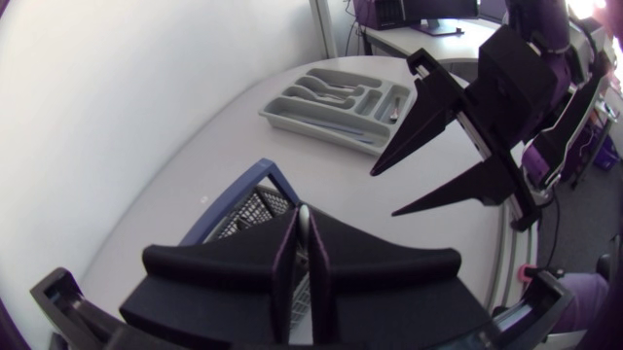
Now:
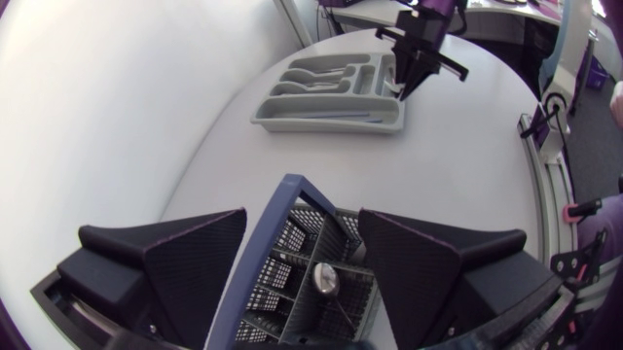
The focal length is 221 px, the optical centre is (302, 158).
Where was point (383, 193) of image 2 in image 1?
[352, 206]
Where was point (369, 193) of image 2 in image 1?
[340, 203]
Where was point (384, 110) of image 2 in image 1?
[378, 134]
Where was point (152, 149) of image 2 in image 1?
[164, 113]
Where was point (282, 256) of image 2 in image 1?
[246, 227]
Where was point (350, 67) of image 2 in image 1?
[360, 88]
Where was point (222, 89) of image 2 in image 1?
[242, 77]
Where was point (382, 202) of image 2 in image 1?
[348, 213]
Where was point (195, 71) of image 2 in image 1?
[222, 54]
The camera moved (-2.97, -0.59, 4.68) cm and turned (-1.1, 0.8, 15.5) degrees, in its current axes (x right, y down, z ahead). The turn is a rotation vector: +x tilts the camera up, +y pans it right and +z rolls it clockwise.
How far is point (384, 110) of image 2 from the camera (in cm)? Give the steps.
Same point in image 1: (378, 134)
Lens distortion: too large to triangulate
Depth ≈ 44.6 cm
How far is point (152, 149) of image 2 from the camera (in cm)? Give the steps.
Same point in image 1: (164, 113)
Lens distortion: too large to triangulate
Depth ≈ 54.7 cm
